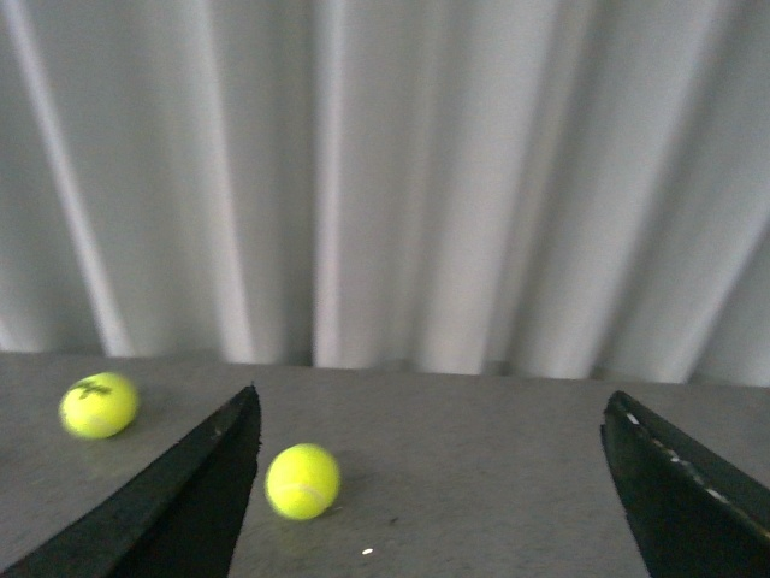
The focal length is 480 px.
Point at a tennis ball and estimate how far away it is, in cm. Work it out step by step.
Position in the image: (303, 476)
Edges: (274, 509), (330, 454)
Apparent size = sqrt((330 - 274)**2 + (509 - 454)**2) = 78 px
True size ~ 7.1 cm
Depth = focal length * true size / apparent size = 480 * 7.1 / 78 = 43.7 cm
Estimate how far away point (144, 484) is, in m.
0.071
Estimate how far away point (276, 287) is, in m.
0.608
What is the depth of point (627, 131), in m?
0.514
